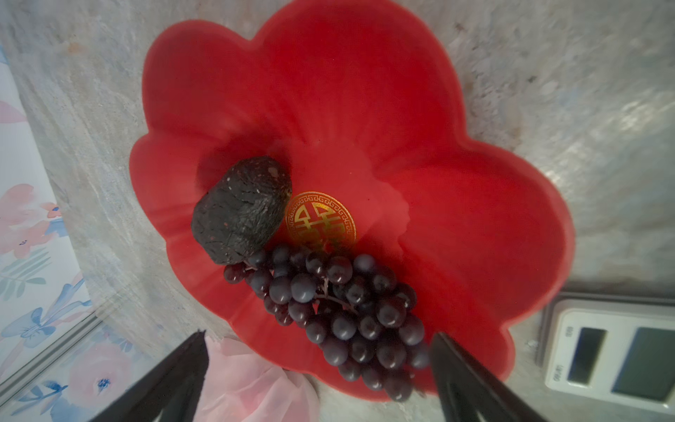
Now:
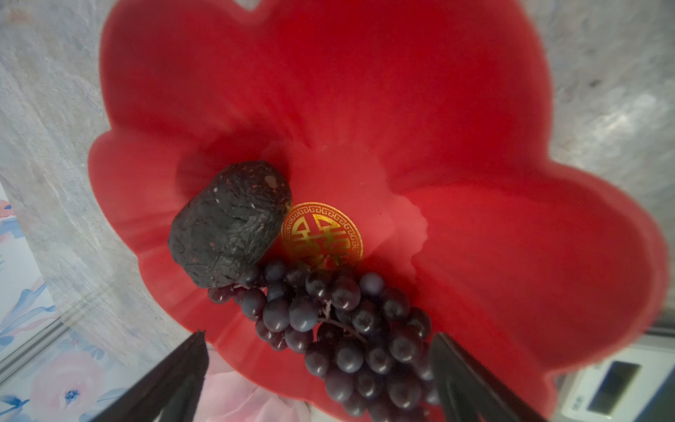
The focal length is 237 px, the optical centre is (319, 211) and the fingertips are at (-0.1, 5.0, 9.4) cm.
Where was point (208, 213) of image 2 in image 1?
[222, 198]
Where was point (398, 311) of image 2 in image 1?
[385, 284]
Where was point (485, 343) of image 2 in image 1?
[459, 309]
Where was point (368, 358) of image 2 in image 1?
[360, 326]
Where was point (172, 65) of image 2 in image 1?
[195, 81]
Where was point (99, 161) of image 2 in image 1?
[138, 159]
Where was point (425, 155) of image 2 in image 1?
[397, 145]
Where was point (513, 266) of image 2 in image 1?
[473, 235]
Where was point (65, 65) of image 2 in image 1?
[109, 84]
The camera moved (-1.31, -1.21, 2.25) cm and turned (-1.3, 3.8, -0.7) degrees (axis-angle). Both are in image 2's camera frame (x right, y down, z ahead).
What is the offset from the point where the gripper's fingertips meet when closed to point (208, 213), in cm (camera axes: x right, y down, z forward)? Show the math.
In image 1: (222, 198)
Lens distortion: small
With the camera's turn undone = (222, 198) rotated by (1.3, -3.8, 0.7) degrees = (203, 191)
Parallax in y = 191 - 213 = -22 px
Pixels from centre = 191 - 211 = -20 px
Depth = (focal length · move down - pixels from centre · move ahead) / parallax = (237 · (-1.21) - (-20) · 2.25) / (-22) = (-286.77 - (-45)) / (-22) = -241.77 / (-22) = 11.0 cm
Right of the camera = (x - centre x) · depth / focal length = (208 - 319) · 11.0 / 237 = -5.2 cm
Down from the camera = (y - centre y) · depth / focal length = (213 - 211) · 11.0 / 237 = 0.1 cm
From the fingertips = (right, down, depth) - fingertips = (-5.2, 0.1, 11.0) - (-0.1, 5.0, 9.4) = (-5.1, -4.9, 1.6) cm
Is that point where the fingertips would close? no
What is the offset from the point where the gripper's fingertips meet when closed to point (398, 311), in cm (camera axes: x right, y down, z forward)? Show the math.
In image 1: (385, 284)
Lens distortion: small
With the camera's turn undone = (385, 284) rotated by (1.3, -3.8, 0.7) degrees = (367, 278)
Parallax in y = 278 - 311 = -33 px
Pixels from centre = 278 - 211 = 67 px
Depth = (focal length · move down - pixels from centre · move ahead) / parallax = (237 · (-1.21) - 67 · 2.25) / (-33) = (-286.77 - 150.75) / (-33) = -437.52 / (-33) = 13.3 cm
Right of the camera ≈ 4.5 cm
Down from the camera ≈ 5.3 cm
From the fingertips = (right, down, depth) - fingertips = (4.5, 5.3, 13.3) - (-0.1, 5.0, 9.4) = (4.6, 0.3, 3.9) cm
Is that point where the fingertips would close? no
